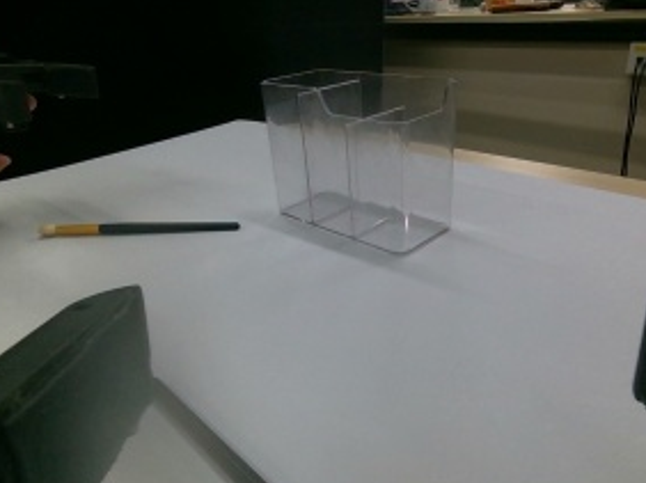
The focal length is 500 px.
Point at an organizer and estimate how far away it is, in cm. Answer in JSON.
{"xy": [360, 124], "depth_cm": 29.4}
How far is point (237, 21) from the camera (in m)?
0.898
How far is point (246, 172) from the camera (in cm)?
49.2
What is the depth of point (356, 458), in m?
0.184
